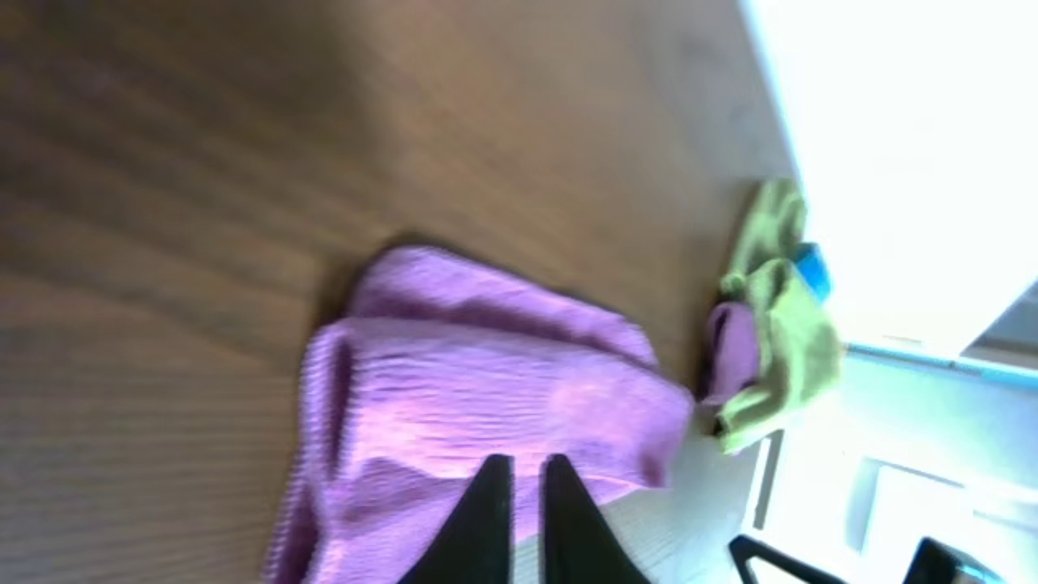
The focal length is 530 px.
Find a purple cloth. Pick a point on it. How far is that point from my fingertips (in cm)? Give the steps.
Where the fingertips would meet: at (517, 479), depth ~ 9.5 cm
Purple cloth: at (733, 341), depth ~ 51.5 cm
Forward = object depth - fingertip depth = 51.5 - 9.5 = 42.0 cm
Right of the fingertips ~ 20.7 cm
Down from the fingertips ~ 1.3 cm
Distance = sqrt(forward**2 + right**2 + down**2) = sqrt(42.0**2 + 20.7**2 + 1.3**2) = 46.8 cm
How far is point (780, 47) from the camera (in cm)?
53.4
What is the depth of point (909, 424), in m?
2.717
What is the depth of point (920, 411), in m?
2.679
